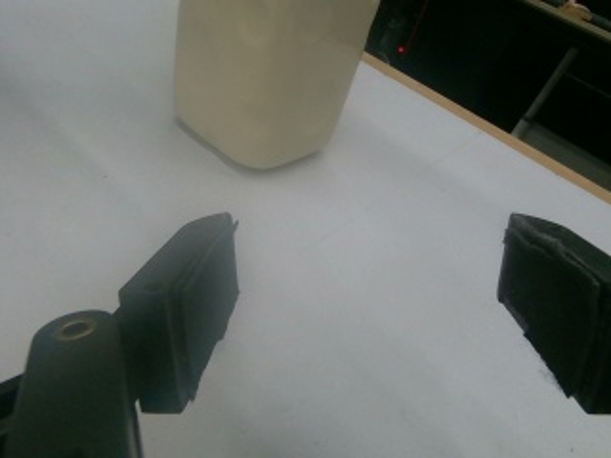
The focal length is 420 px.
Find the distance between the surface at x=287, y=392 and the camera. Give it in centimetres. 14.8 centimetres.
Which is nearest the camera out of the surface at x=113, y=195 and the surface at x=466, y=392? The surface at x=466, y=392.
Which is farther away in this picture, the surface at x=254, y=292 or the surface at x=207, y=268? The surface at x=254, y=292.
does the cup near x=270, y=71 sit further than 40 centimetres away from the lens No.
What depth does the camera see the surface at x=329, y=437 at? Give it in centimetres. 14.0 centimetres.
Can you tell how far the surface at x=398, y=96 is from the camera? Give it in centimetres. 39.9 centimetres.
